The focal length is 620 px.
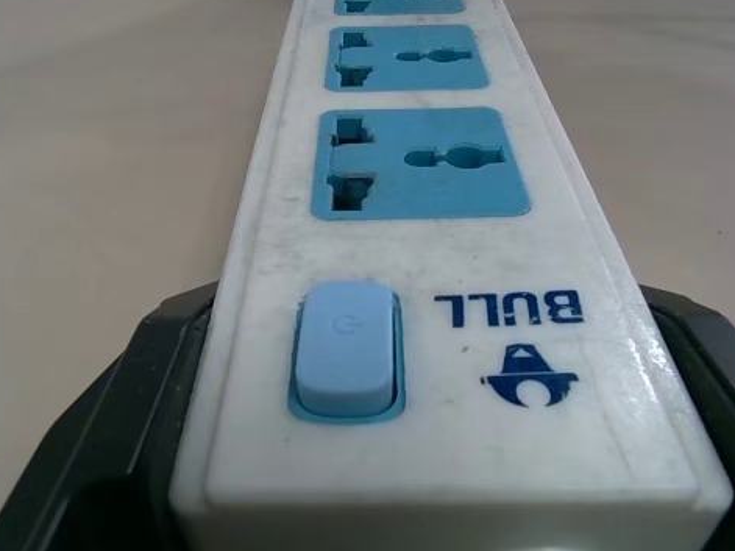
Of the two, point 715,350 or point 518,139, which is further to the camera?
point 518,139

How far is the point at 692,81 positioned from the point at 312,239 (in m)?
0.155

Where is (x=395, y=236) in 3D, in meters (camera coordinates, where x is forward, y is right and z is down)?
(0.081, 0.004, -0.005)

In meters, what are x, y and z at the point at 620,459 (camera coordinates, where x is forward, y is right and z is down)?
(0.060, 0.024, 0.018)

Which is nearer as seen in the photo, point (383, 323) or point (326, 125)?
point (383, 323)

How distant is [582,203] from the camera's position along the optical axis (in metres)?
0.087

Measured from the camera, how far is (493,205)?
86mm

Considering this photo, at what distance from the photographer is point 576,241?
0.262 ft

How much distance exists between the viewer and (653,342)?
0.224 feet

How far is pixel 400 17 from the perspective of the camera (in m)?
0.141

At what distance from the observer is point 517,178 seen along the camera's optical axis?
3.59 inches

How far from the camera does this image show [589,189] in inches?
3.54

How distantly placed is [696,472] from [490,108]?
70 millimetres

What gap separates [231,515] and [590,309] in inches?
1.76

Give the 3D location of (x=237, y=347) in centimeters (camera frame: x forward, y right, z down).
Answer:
(6.8, -1.4, 0.8)

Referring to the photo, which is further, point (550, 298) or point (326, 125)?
point (326, 125)

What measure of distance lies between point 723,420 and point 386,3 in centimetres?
12.2

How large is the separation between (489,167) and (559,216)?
1.5cm

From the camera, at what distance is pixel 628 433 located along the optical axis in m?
0.062

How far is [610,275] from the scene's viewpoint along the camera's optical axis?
0.246 feet

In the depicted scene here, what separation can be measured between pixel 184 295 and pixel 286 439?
0.032 m
